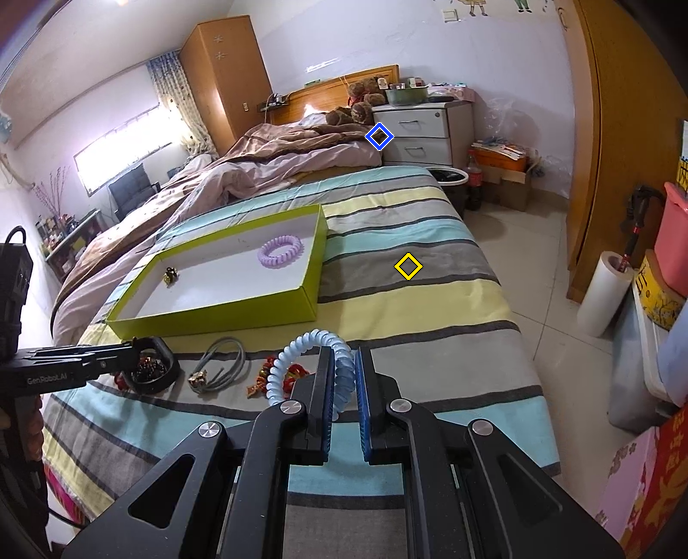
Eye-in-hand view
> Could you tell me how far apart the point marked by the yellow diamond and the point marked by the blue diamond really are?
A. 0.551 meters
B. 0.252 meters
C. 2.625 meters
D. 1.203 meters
D
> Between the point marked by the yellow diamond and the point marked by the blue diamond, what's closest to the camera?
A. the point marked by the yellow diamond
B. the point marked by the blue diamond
A
